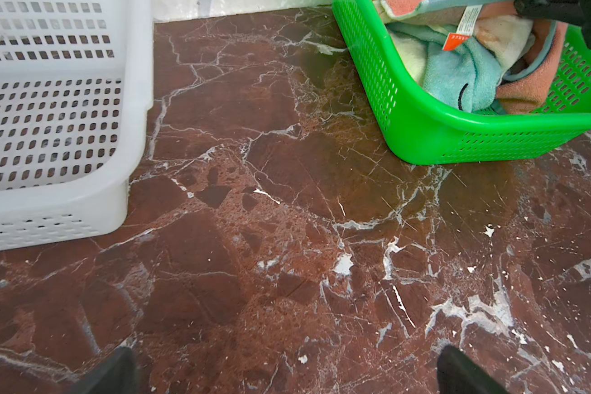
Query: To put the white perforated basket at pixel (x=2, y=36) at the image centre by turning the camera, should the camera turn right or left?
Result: Left
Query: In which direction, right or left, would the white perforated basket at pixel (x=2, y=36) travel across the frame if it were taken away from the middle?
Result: Left
